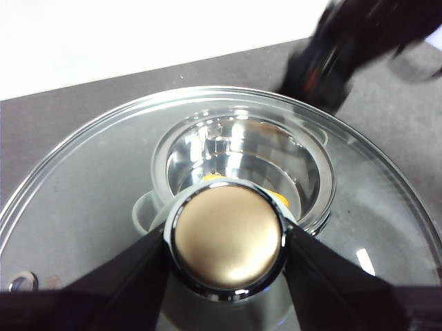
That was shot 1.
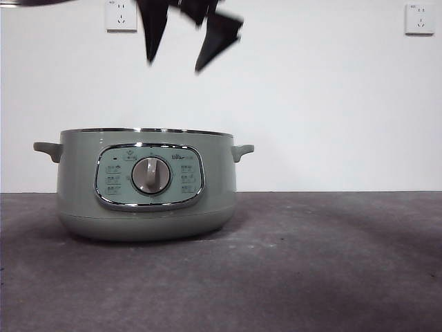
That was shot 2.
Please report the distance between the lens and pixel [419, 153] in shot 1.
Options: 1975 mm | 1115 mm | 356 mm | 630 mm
630 mm

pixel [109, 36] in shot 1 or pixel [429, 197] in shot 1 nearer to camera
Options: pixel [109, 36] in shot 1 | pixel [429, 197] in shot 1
pixel [429, 197] in shot 1

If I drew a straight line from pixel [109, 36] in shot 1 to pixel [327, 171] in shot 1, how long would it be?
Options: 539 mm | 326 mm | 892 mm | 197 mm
539 mm

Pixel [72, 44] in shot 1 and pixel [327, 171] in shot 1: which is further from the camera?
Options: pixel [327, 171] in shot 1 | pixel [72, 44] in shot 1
pixel [72, 44] in shot 1

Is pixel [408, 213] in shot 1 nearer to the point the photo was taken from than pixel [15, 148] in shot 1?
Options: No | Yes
Yes

